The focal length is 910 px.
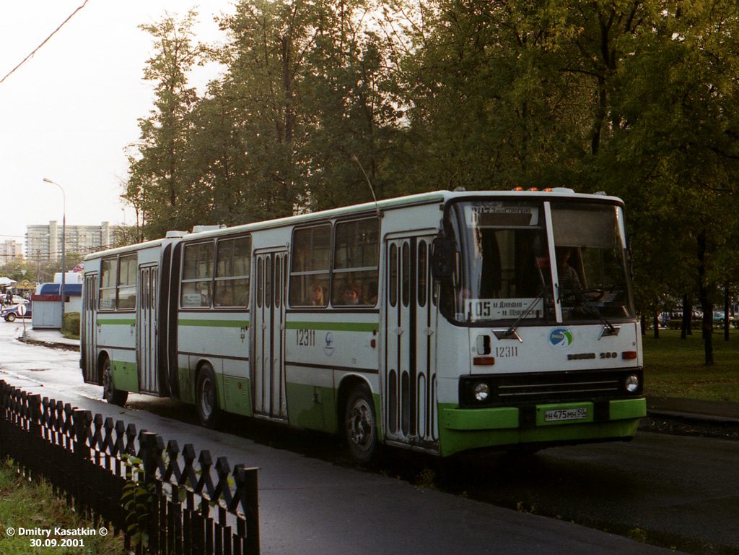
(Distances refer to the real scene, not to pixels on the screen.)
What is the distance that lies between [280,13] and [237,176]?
7488 mm

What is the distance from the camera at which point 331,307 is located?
1100cm

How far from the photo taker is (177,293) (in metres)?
15.6

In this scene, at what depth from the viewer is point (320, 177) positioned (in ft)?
117

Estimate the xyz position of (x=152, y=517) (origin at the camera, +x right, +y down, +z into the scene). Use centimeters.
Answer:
(-133, 147, 556)

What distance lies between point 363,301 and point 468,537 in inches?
164

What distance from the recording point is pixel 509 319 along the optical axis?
8.89 metres

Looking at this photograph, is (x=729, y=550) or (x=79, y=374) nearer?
(x=729, y=550)

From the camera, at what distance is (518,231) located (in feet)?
29.9

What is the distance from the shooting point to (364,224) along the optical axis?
10438mm

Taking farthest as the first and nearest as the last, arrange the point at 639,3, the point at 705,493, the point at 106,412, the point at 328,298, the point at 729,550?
the point at 639,3 → the point at 106,412 → the point at 328,298 → the point at 705,493 → the point at 729,550

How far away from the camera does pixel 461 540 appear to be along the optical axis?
651 centimetres

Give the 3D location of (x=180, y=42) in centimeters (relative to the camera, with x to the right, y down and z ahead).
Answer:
(-1014, -1262, 4866)

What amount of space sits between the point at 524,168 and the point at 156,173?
30.0 metres

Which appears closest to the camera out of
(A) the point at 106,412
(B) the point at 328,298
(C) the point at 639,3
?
(B) the point at 328,298

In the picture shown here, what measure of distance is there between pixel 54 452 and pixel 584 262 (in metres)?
5.43

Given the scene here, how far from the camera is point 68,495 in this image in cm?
726

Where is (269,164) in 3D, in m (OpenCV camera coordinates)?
(-3.99, -4.51, 36.16)

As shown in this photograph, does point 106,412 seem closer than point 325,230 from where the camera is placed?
No

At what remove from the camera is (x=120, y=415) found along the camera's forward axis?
1512 cm

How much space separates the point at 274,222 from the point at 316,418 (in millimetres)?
2942

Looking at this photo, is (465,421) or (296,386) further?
(296,386)

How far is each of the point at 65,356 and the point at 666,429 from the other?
26.5 m
